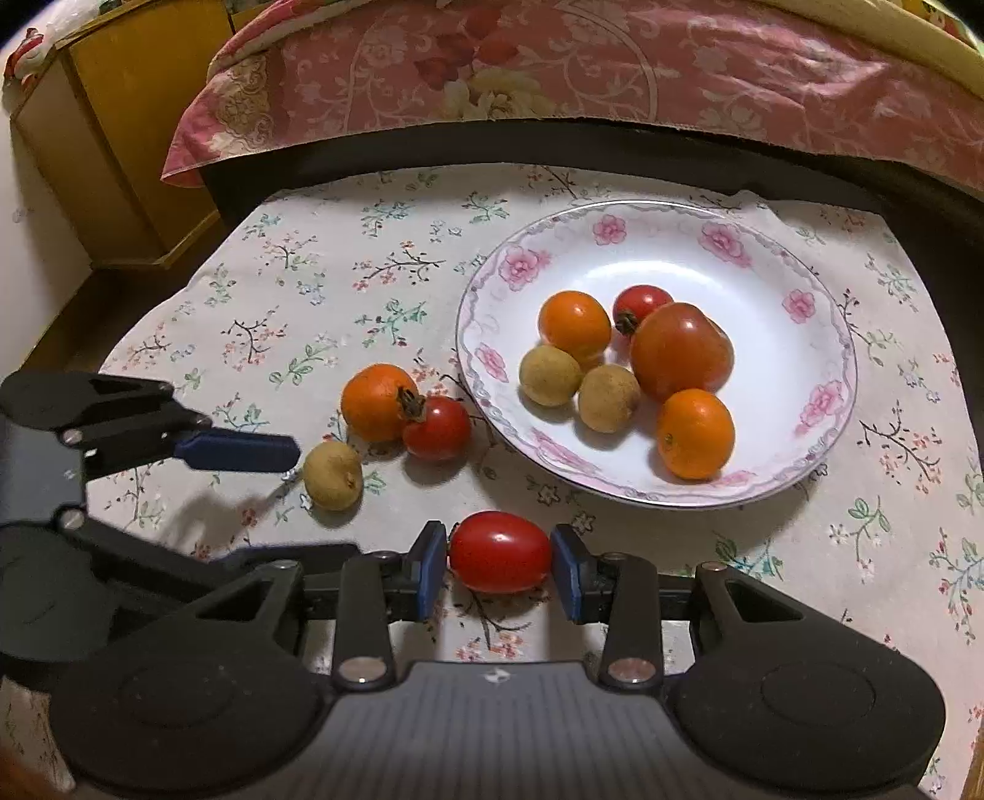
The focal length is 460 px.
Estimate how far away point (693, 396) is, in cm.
15.2
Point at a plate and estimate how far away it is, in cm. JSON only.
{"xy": [823, 431], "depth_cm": 14.2}
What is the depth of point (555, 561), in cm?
13.2
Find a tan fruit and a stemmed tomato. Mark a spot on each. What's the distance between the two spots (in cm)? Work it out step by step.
Tan fruit: at (333, 474), depth ≈ 18.0 cm
Stemmed tomato: at (438, 428), depth ≈ 18.1 cm
Difference across the image ≈ 4.9 cm
Depth difference = 18.1 - 18.0 = 0.1 cm
Total distance = √(difference across the image² + depth difference²) = √(4.9² + 0.1²) = 4.9 cm
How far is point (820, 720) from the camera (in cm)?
3.6
